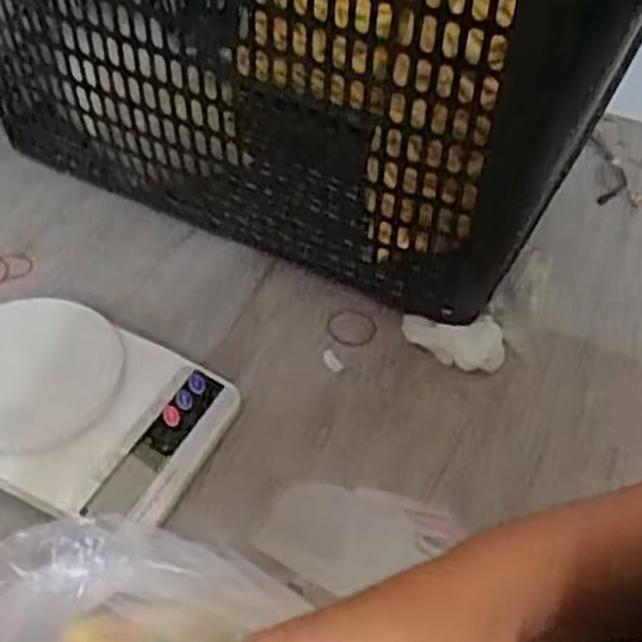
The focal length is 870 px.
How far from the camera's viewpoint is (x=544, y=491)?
1.909 feet

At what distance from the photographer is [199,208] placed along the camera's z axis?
683mm

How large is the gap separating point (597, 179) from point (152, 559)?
1.862 feet

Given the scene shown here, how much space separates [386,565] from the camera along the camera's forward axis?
510mm

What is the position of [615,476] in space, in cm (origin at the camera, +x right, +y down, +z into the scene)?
(19.8, 10.4, 59.6)

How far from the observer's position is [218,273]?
0.681 m

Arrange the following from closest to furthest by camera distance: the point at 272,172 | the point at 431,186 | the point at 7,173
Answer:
1. the point at 431,186
2. the point at 272,172
3. the point at 7,173

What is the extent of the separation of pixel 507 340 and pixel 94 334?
29.5 centimetres

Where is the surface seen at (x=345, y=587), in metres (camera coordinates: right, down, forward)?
(0.014, 0.147, 0.501)

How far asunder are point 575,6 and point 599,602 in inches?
10.27

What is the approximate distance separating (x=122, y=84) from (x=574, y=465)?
1.339 ft

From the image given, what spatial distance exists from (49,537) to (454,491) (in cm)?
26.6

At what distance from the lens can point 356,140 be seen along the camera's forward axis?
1.741ft

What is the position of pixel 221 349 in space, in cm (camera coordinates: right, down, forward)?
(-7.2, 1.9, 63.1)

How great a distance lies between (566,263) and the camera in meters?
0.722

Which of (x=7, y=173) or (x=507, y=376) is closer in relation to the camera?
(x=507, y=376)

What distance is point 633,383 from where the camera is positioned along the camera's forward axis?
0.631 meters

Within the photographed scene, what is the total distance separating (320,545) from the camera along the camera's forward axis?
50.5cm

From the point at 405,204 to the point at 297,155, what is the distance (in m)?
0.080

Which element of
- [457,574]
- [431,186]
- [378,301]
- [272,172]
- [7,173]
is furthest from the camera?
[7,173]

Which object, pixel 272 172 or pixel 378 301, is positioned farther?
pixel 378 301

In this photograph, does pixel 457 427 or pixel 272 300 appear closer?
pixel 457 427

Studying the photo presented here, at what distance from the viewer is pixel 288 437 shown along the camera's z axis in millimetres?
586
